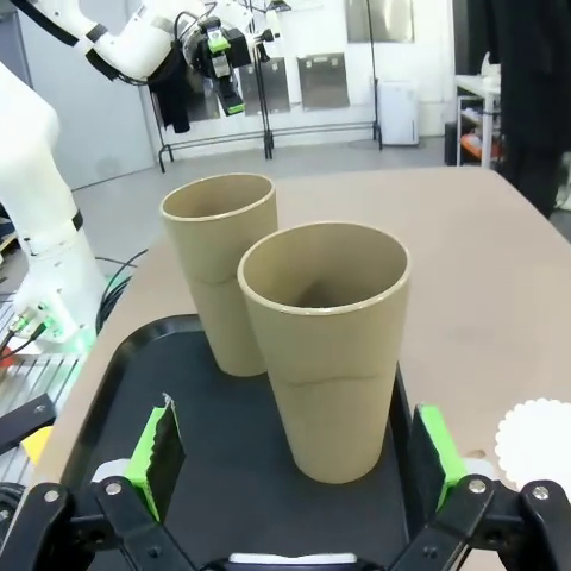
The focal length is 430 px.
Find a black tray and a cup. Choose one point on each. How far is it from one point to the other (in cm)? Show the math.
Black tray: at (244, 500), depth ≈ 26.9 cm
Cup: at (326, 284), depth ≈ 26.0 cm
Difference across the image ≈ 15.4 cm
Depth difference = 26.9 − 26.0 = 0.9 cm
Distance = √(difference across the image² + depth difference²) = √(15.4² + 0.9²) = 15.4 cm
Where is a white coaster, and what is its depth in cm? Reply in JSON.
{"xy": [548, 440], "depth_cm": 27.0}
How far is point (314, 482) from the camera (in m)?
0.277
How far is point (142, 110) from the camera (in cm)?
352.3
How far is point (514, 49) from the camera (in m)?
1.530
